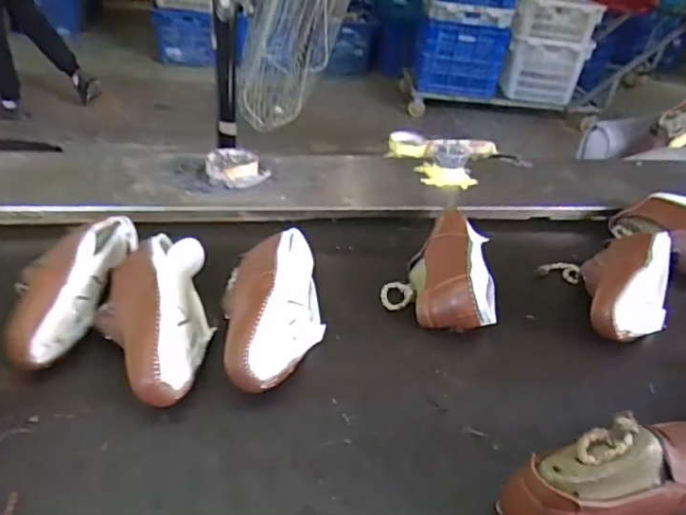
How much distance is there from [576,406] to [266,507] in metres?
0.359

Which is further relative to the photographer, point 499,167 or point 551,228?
point 499,167

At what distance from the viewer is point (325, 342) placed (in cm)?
70.0

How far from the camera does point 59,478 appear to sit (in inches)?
20.02

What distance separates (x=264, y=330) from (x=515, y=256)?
47.4 centimetres

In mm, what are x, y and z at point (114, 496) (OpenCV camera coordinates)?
(-192, 200, 495)

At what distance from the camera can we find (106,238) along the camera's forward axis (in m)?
0.733

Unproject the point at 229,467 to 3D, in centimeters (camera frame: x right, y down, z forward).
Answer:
(-10.2, 18.8, 53.5)

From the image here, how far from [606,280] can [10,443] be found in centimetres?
68.3

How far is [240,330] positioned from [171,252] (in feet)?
0.557

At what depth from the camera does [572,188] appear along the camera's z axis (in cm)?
104.5

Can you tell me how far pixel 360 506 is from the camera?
516 mm

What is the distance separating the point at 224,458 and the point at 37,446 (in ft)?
0.561

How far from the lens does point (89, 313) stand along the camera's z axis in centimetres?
66.0

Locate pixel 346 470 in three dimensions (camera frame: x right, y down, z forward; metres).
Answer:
(0.003, 0.195, 0.549)

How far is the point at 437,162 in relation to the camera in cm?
105.5

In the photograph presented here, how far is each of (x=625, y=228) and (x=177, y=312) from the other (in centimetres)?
73.6

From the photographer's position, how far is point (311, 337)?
0.688 metres

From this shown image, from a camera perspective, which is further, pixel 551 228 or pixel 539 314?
pixel 551 228

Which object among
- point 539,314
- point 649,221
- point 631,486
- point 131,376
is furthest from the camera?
point 649,221

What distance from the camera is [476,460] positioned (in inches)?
22.67

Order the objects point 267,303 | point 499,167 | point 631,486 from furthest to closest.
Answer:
point 499,167
point 267,303
point 631,486

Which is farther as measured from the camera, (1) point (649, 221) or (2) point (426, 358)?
(1) point (649, 221)
